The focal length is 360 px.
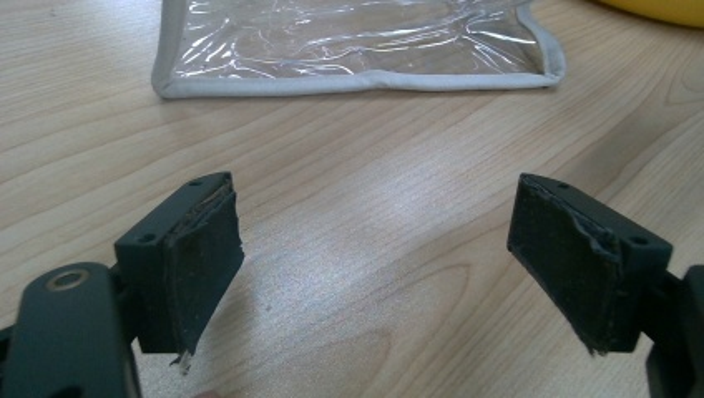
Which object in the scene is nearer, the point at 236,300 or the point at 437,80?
the point at 236,300

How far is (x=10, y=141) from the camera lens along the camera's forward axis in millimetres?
134

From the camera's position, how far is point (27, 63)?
156 mm

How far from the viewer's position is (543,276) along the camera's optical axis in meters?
0.09

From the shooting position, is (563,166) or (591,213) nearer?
(591,213)

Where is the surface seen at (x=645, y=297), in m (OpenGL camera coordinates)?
(0.056, -0.019, -0.068)

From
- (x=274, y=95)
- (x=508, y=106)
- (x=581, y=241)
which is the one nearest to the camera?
(x=581, y=241)

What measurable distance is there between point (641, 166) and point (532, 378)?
129 millimetres

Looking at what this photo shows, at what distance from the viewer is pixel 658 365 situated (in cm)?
6.3

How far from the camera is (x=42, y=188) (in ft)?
0.41

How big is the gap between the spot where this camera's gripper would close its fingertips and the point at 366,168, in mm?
44

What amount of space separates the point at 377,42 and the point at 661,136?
16.1cm

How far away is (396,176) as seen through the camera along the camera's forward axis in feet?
0.49

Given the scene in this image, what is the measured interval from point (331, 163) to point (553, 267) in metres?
0.09

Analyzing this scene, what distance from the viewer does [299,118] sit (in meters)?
0.16

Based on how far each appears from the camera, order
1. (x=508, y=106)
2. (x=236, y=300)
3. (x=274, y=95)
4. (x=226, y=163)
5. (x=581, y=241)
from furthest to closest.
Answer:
1. (x=508, y=106)
2. (x=274, y=95)
3. (x=226, y=163)
4. (x=236, y=300)
5. (x=581, y=241)

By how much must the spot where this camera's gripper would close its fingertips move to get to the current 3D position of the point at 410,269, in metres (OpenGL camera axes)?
(0.016, -0.030, -0.021)

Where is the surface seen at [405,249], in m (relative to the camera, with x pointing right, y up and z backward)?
(0.020, -0.018, -0.133)

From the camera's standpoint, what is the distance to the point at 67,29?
0.562 feet

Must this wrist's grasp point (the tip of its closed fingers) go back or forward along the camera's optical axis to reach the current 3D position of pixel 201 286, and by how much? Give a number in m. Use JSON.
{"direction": "back", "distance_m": 0.028}

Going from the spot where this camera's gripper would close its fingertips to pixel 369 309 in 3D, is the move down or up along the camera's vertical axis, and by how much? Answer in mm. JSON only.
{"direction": "down", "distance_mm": 41}

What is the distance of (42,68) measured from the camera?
0.510 ft

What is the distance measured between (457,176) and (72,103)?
164 mm

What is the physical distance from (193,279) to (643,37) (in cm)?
32.2

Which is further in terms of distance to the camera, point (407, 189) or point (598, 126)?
point (598, 126)

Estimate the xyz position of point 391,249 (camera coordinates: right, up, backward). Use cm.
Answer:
(1.4, -1.8, -13.2)
